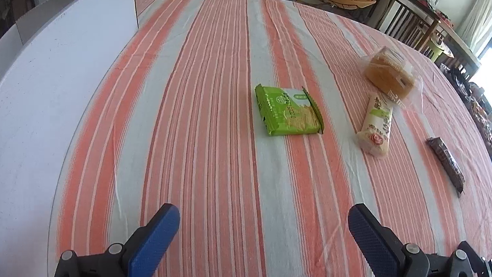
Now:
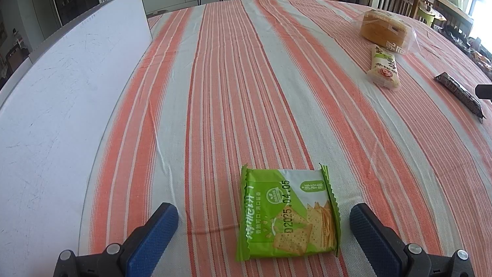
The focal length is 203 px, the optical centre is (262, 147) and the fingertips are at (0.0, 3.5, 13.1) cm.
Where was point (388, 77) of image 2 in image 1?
[377, 144]
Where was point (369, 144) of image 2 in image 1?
[330, 228]
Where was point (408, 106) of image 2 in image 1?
[387, 180]
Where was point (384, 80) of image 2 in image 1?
[372, 146]
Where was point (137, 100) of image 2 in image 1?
[104, 115]
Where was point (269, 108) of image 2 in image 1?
[235, 167]
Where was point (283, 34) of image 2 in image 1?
[278, 57]
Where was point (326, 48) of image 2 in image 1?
[320, 87]
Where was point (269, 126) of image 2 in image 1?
[230, 192]
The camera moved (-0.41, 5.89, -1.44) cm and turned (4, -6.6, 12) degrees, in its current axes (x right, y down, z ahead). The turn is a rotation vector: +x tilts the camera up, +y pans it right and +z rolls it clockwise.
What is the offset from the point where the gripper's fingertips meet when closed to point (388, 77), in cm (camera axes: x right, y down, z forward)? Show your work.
In image 1: (377, 144)
Lens distortion: too large to triangulate
Estimated depth ≈ 17.8 cm
Right of the camera ≈ 13.5 cm
Down from the camera ≈ -7.5 cm
Offset = (right, down, depth) − fingertips = (13.5, -7.5, 17.8) − (0.0, 3.5, 13.1) = (13.5, -11.0, 4.7) cm
Between the fingers? no
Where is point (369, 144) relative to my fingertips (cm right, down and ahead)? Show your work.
In image 1: (330, 228)
Lens distortion: too large to triangulate
Estimated depth ≈ 14.1 cm
Right of the camera ≈ 8.3 cm
Down from the camera ≈ -0.2 cm
Offset = (right, down, depth) − fingertips = (8.3, -0.2, 14.1) − (0.0, 3.5, 13.1) = (8.3, -3.7, 1.0) cm
Between the fingers? no
